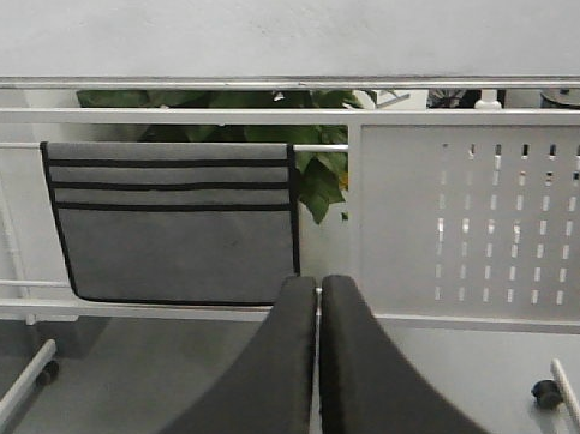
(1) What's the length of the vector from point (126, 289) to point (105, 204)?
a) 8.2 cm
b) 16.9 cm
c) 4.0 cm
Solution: b)
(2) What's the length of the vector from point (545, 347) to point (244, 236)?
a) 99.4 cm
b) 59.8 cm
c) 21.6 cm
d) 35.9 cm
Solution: a)
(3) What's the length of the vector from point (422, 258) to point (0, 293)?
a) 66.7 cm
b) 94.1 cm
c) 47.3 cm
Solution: b)
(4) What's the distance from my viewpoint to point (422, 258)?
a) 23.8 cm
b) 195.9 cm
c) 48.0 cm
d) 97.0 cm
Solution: d)
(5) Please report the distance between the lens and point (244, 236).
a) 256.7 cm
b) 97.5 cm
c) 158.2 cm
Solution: b)
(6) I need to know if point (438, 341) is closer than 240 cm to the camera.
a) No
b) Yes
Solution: b)
